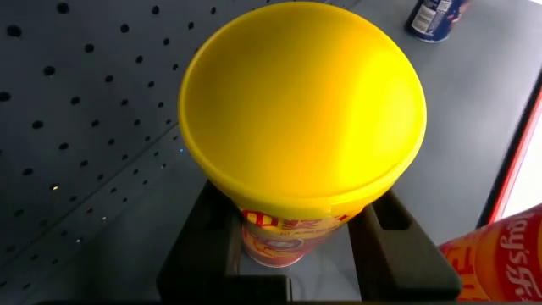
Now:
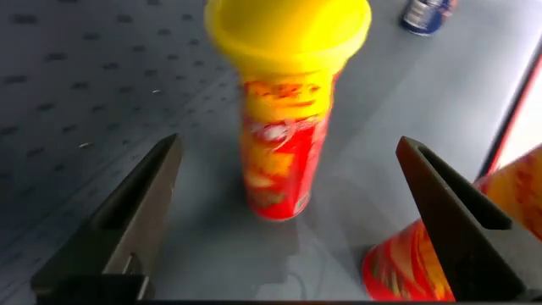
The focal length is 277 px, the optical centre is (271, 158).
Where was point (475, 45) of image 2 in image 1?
[483, 53]
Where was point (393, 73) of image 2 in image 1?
hidden
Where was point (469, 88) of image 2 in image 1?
[479, 98]
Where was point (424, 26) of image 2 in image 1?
[432, 33]
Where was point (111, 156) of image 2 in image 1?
[109, 170]
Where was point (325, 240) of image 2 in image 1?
[335, 259]
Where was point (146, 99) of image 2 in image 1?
[146, 110]
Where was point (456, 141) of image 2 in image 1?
[468, 154]
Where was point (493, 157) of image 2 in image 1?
[505, 170]
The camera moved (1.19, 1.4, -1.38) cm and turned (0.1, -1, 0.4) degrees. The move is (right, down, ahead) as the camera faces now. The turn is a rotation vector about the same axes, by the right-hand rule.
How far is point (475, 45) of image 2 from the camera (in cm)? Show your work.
Same point in image 1: (483, 53)
Lens distortion: small
Without the rotation = (483, 53) rotated by (-0.1, 1, -0.4) degrees = (490, 51)
Shift in x = 490 - 475 = 15 px
Pixels from centre = 490 - 271 = 219 px
Depth = (focal length × move right - pixels from centre × move ahead) / shift = (277 × 1.19 - 219 × (-1.38)) / 15 = (329.63 - (-302.22)) / 15 = 631.85 / 15 = 42.1 cm
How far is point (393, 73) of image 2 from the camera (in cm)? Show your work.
Same point in image 1: hidden, so can't triangulate
Depth by eye ≈ 38.4 cm
